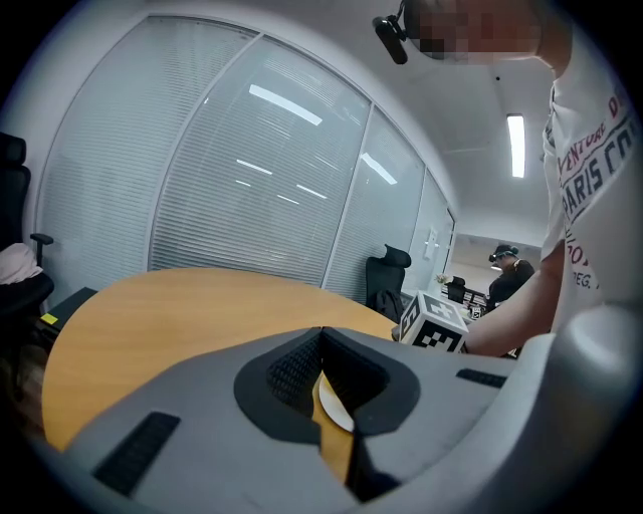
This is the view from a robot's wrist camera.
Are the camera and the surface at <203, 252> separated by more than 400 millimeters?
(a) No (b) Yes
b

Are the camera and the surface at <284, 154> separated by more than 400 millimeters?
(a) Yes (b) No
a

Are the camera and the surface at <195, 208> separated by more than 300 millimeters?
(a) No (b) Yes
b

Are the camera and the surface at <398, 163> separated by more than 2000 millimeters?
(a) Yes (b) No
b

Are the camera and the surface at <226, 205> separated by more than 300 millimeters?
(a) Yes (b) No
a

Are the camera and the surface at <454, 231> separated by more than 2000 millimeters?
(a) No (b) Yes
b

